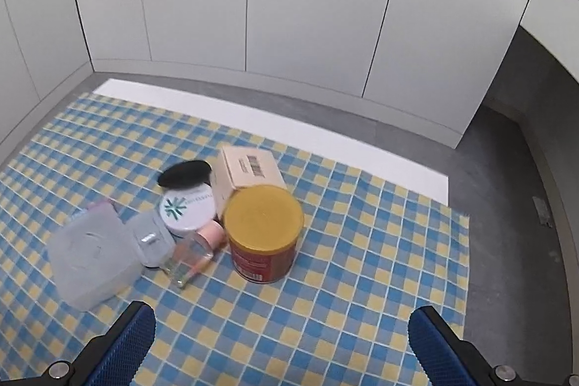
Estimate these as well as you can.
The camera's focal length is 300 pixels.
> which way must the white round tin at pixel (186, 209) travel sideways to end up centred in the photo?
right
> Which way, right or left, should the small pink-capped bottle be shifted to be centred horizontally in the image?
right
> If the robot picked up the translucent lidded plastic box at pixel (93, 258), would it need to carry it left or right to reach the yellow lid?
right
> Does the yellow lid have a width smaller than 0.1 m? Yes or no?
yes
> To reach the black disc, which way would the translucent lidded plastic box at pixel (93, 258) need to slide across the image, right or left?
right
> the spot where the checked cloth at pixel (327, 352) is: what camera-relative move (left/right, up/down, forward/back) gets the translucent lidded plastic box at pixel (93, 258) there? Answer in m.
right: 0.195 m; down: 0.071 m; back: 0.001 m
> Across the image, toward the beige carton at pixel (246, 172), which way does the translucent lidded plastic box at pixel (93, 258) need to go? Left or right?
right
> To reach the small pink-capped bottle, which vertical direction in the picture must the checked cloth at pixel (327, 352) travel?
up
